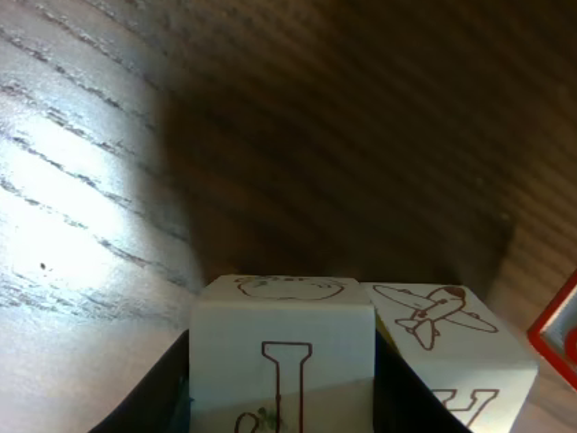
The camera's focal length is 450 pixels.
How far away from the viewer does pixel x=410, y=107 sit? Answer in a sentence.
Pixel x=410, y=107 has a depth from the camera of 9.5 cm.
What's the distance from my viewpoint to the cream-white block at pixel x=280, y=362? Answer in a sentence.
Relative to the camera, the cream-white block at pixel x=280, y=362 sits at a depth of 7.6 cm.
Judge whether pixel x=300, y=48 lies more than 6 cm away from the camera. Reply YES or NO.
YES
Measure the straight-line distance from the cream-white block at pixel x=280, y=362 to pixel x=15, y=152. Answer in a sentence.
The distance from the cream-white block at pixel x=280, y=362 to pixel x=15, y=152 is 6.5 cm.
